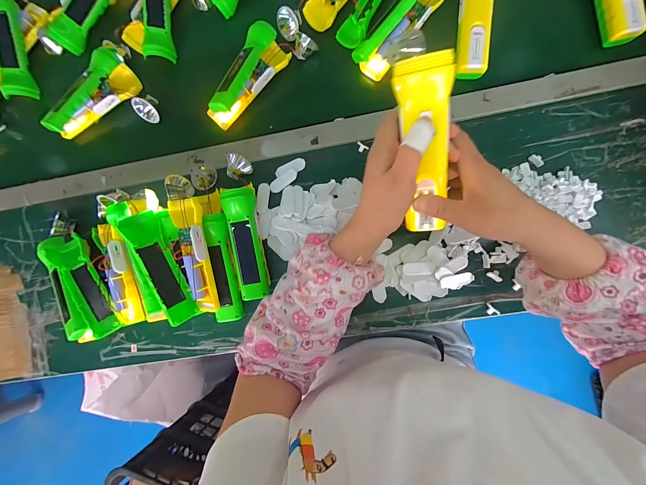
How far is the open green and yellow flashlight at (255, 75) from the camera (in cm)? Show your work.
Edges: (208, 105), (301, 23)
Real span ≈ 20.0 cm
Apparent span = √((301 - 208)² + (105 - 23)²) = 124 px
Focal length ≈ 270 px
Distance from the camera = focal length × real span / apparent span = 270 × 20.0 / 124 = 43.5 cm
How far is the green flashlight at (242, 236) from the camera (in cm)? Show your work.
Edges: (235, 188), (254, 300)
Real span ≈ 16.8 cm
Apparent span = √((254 - 235)² + (300 - 188)²) = 114 px
Distance from the camera = focal length × real span / apparent span = 270 × 16.8 / 114 = 39.8 cm
